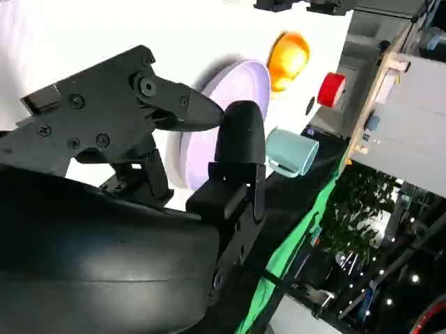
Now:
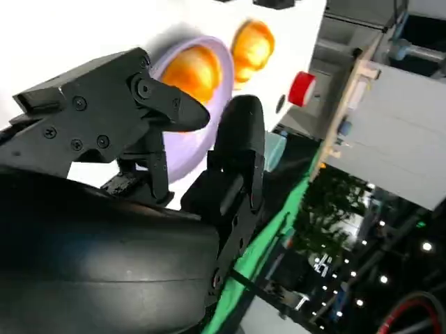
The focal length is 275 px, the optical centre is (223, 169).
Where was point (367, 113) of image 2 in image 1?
[396, 108]
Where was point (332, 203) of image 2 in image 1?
[359, 200]
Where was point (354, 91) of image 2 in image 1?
[382, 85]
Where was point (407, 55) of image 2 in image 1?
[438, 44]
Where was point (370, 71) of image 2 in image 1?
[398, 63]
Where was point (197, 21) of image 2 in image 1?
[240, 40]
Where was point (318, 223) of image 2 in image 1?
[344, 221]
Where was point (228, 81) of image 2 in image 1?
[265, 93]
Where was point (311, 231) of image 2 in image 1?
[337, 229]
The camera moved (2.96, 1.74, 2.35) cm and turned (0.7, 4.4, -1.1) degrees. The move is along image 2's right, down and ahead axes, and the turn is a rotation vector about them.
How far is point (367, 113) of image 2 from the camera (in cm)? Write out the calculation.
Match in image 1: (396, 108)
Lens distortion: small
Corrected for the turn = (396, 108) rotated by (-0.7, -4.4, 1.1) degrees = (368, 117)
Parallax in y = 117 - 113 = 4 px, too small to triangulate
Depth ~ 207.6 cm
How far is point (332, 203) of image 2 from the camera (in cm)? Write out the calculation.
Match in image 1: (359, 200)
Lens distortion: small
Corrected for the turn = (359, 200) rotated by (-0.7, -4.4, 1.1) degrees = (333, 205)
Parallax in y = 205 - 203 = 2 px, too small to triangulate
Depth ~ 396.9 cm
